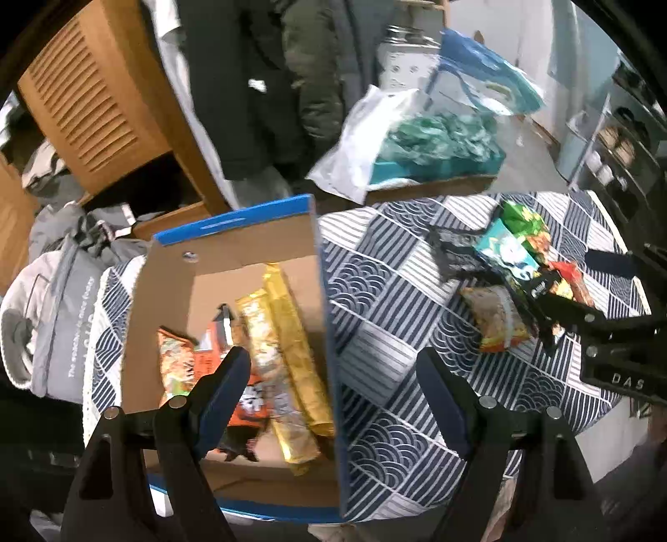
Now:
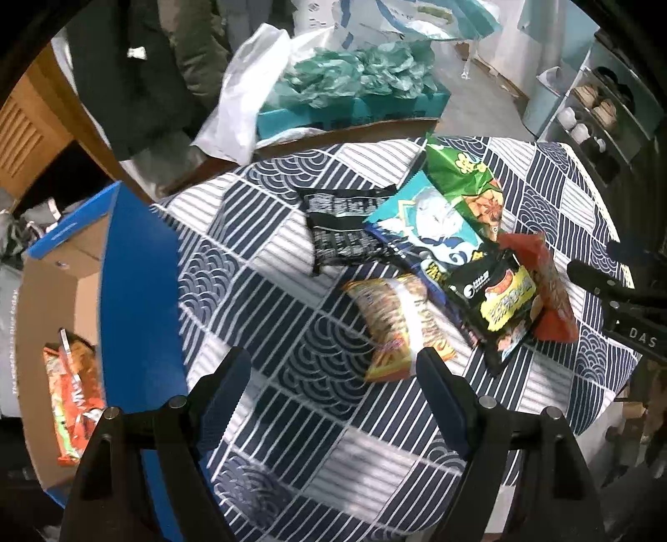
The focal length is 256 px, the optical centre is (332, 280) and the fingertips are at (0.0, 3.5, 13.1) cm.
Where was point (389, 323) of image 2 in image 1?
[492, 314]
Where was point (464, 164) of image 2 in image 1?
[526, 214]
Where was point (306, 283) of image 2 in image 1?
[436, 289]
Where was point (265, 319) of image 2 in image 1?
[412, 311]
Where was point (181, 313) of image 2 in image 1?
[335, 307]
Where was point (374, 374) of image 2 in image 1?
[486, 344]
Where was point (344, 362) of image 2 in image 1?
[462, 342]
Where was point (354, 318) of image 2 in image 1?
[466, 313]
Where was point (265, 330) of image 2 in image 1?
[413, 319]
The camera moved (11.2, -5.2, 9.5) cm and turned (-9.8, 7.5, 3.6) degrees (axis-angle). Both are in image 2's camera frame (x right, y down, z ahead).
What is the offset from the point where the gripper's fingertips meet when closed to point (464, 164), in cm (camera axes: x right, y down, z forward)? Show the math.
Match in image 1: (526, 214)
Lens distortion: too large to triangulate
Depth by eye ≈ 20.3 cm
Right of the camera ≈ 12.7 cm
Down from the camera ≈ -11.2 cm
From the fingertips = (right, down, depth) − fingertips = (12.7, -11.2, 20.3) − (0.0, 3.5, 13.1) = (12.7, -14.7, 7.2) cm
Is that point where the fingertips would close? no
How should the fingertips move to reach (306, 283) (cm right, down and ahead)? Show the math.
Match in image 1: (436, 289)
Lens distortion: too large to triangulate
Depth by eye ≈ 22.2 cm
Right of the camera = (x − centre x) × depth ÷ focal length = (306 − 332) × 22.2 ÷ 256 = -2.3 cm
Down from the camera = (y − centre y) × depth ÷ focal length = (283 − 280) × 22.2 ÷ 256 = 0.3 cm
From the fingertips = (right, down, depth) − fingertips = (-2.3, 0.3, 22.2) − (0.0, 3.5, 13.1) = (-2.3, -3.2, 9.1) cm
Is that point where the fingertips would close? no
